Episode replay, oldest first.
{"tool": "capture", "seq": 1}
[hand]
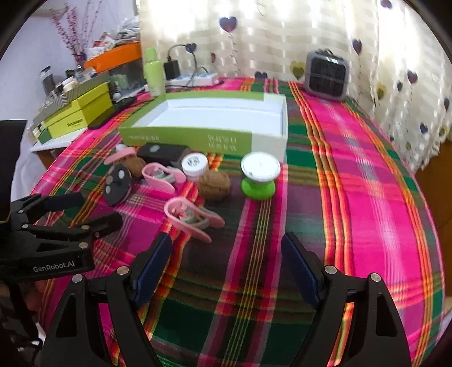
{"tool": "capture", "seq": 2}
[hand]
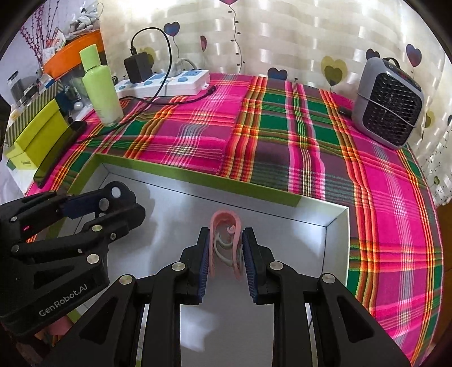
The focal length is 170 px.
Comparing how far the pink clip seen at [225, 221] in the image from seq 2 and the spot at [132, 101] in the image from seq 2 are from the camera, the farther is the spot at [132, 101] in the image from seq 2.
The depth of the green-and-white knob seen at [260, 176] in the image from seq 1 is 138 millimeters.
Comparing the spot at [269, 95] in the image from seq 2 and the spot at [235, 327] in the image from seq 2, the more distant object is the spot at [269, 95] in the image from seq 2.
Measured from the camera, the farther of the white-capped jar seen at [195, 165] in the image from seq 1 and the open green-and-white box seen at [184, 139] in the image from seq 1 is the open green-and-white box.
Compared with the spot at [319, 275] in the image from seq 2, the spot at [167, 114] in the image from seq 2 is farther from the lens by 130 millimeters.
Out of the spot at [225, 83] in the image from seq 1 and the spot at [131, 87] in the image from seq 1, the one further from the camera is the spot at [131, 87] in the image from seq 1.
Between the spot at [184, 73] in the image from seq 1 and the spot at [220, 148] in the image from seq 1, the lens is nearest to the spot at [220, 148] in the image from seq 1.
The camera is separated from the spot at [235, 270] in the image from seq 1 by 118 millimeters.
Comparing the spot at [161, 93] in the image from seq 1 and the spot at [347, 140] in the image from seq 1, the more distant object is the spot at [161, 93] in the image from seq 1.
